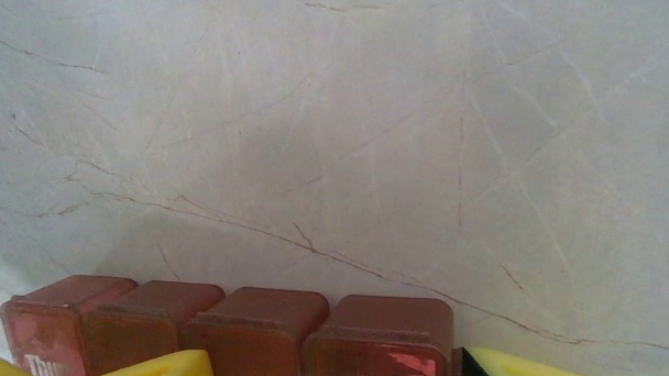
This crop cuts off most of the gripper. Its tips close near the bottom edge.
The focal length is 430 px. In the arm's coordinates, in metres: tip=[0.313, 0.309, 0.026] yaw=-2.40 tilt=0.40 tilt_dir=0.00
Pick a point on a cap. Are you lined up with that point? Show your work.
Cap: pixel (380, 356)
Where the gripper would land: (334, 370)
Gap right in the picture: about 0.011 m
Gap up in the picture: about 0.009 m
Picture right, in the arm's axes = (cos(yaw), sin(yaw)) = (cos(-2.40), sin(-2.40)) = (-0.737, -0.675)
Picture up, in the arm's axes = (-sin(yaw), cos(yaw)) = (0.675, -0.737)
Move = gap right * picture right + gap up * picture up = 0.011 * (-0.737, -0.675) + 0.009 * (0.675, -0.737) = (-0.002, -0.014) m
Target = tip + move = (0.313, 0.309) + (-0.002, -0.014) = (0.311, 0.295) m
Length of the move = sqrt((-0.002)^2 + (-0.014)^2) = 0.014 m
Lined up (within 0.02 m)? 0.014 < 0.02, so yes
